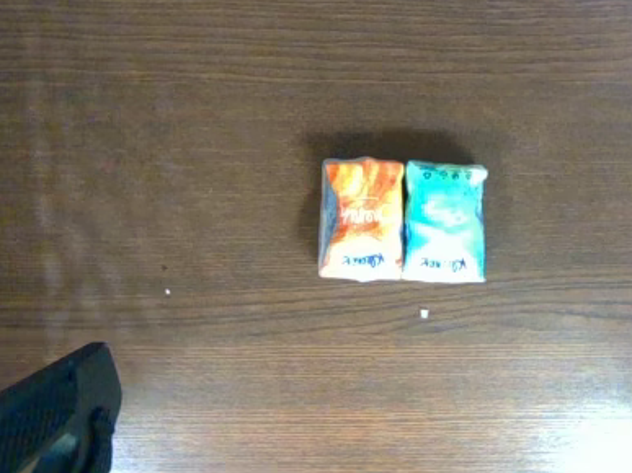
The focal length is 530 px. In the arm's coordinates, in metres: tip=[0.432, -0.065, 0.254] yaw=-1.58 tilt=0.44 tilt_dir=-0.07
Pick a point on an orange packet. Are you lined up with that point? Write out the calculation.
Orange packet: pixel (361, 199)
Where the gripper would land: (371, 229)
Gap right in the picture ~ -0.006 m
Gap up in the picture ~ 0.018 m
Picture right, in the arm's axes = (cos(yaw), sin(yaw)) = (cos(-1.58), sin(-1.58)) = (-0.009, -1.000)
Picture up, in the arm's axes = (-sin(yaw), cos(yaw)) = (1.000, -0.009)
Move = gap right * picture right + gap up * picture up = -0.006 * (-0.009, -1.000) + 0.018 * (1.000, -0.009) = (0.018, 0.006) m
Goal = tip + move = (0.432, -0.065) + (0.018, 0.006) = (0.450, -0.059) m
Length of the move = sqrt(0.018**2 + 0.006**2) = 0.019 m
Lined up (within 0.02 m)? 0.019 < 0.02, so yes
